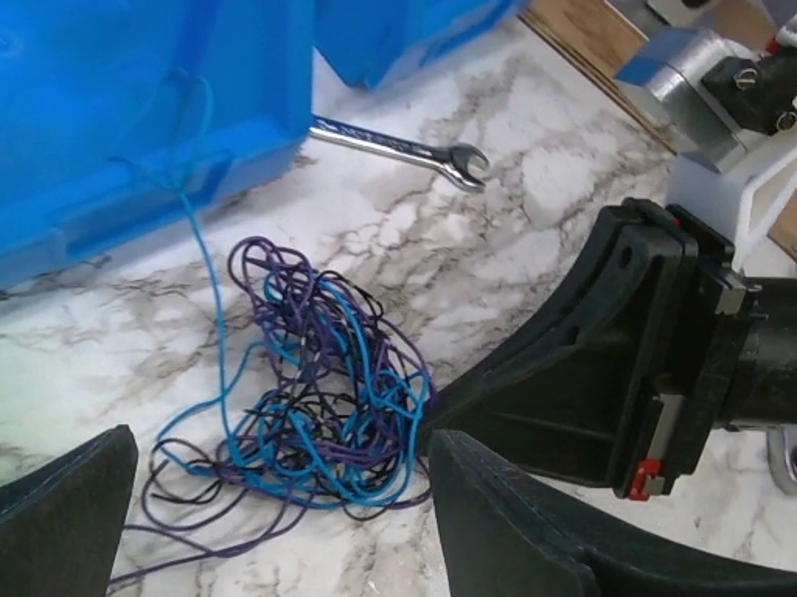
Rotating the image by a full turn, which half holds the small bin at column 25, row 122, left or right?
Left

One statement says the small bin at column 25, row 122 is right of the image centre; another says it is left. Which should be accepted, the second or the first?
The second

